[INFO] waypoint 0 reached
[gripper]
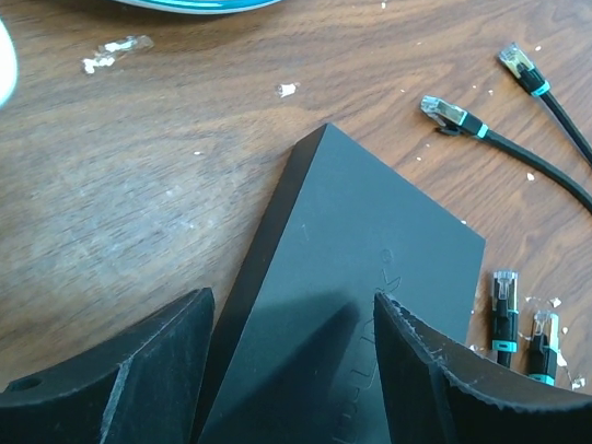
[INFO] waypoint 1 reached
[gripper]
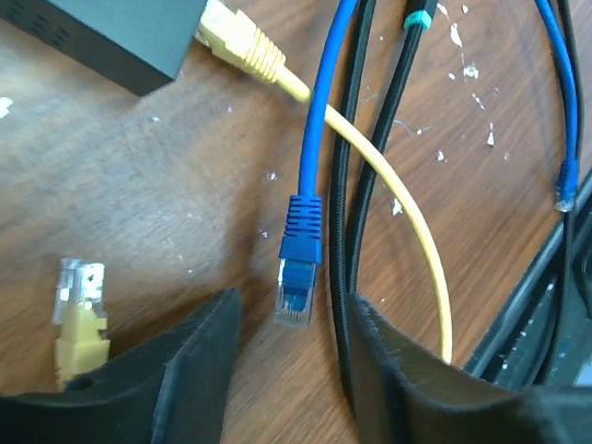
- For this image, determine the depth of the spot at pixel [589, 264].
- approximately 36.6 centimetres
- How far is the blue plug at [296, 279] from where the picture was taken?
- approximately 13.7 centimetres
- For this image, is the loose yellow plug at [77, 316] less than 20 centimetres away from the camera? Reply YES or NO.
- YES
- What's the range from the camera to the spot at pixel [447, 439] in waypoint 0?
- approximately 6.9 centimetres
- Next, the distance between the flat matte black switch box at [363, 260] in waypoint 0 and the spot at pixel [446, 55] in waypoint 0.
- approximately 15.9 centimetres
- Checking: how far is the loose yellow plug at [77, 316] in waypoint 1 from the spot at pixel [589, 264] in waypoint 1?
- approximately 40.7 centimetres
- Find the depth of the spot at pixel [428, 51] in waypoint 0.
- approximately 24.2 centimetres
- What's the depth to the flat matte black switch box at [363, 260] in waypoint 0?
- approximately 15.9 centimetres
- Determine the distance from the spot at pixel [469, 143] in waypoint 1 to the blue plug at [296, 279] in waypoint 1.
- approximately 16.7 centimetres
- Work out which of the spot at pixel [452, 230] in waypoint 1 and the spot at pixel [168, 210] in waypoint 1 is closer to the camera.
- the spot at pixel [168, 210] in waypoint 1
